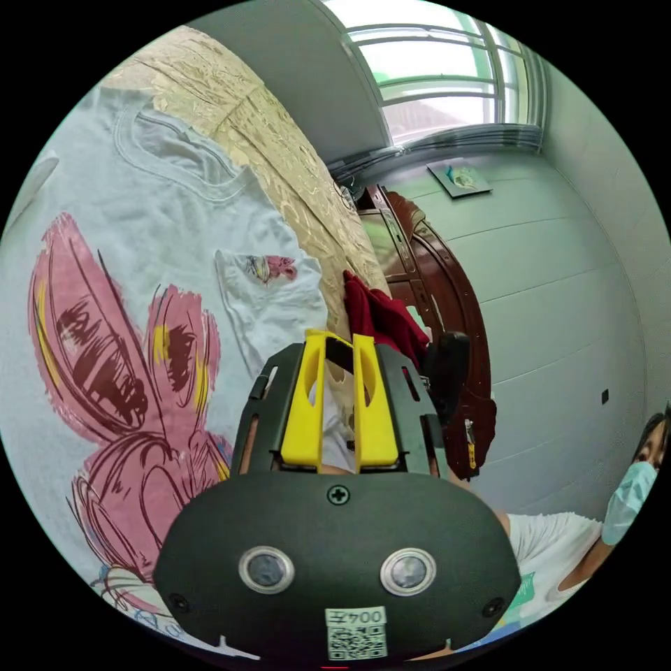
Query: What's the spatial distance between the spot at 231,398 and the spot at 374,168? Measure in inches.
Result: 89.9 inches
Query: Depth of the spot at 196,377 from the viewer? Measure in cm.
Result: 12.5 centimeters
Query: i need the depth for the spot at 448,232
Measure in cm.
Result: 134.5 centimeters
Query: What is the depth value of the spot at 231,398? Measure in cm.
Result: 14.8 centimeters
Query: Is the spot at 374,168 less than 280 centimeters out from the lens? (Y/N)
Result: Y
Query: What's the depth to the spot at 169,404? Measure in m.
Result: 0.098 meters
